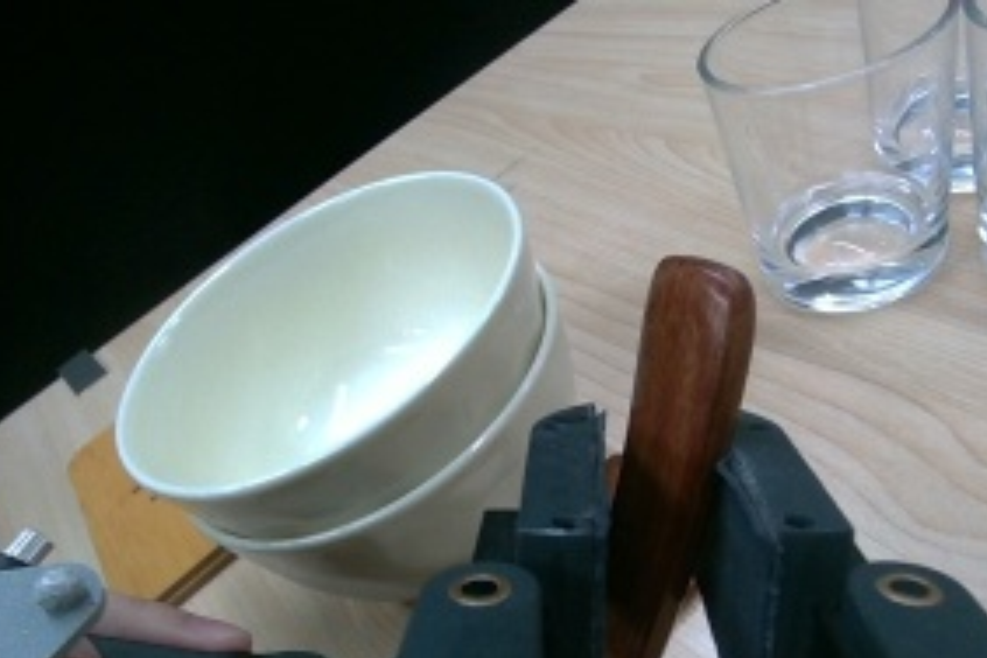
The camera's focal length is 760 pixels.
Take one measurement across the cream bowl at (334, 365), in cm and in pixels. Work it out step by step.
Physical size ≈ 10.8 cm
Edge pixels: (130, 475), (529, 257)
Size in the image = √((529 − 130)² + (475 − 257)²) = 455 px
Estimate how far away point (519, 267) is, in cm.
18.5
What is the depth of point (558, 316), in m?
0.206
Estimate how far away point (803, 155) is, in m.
0.217
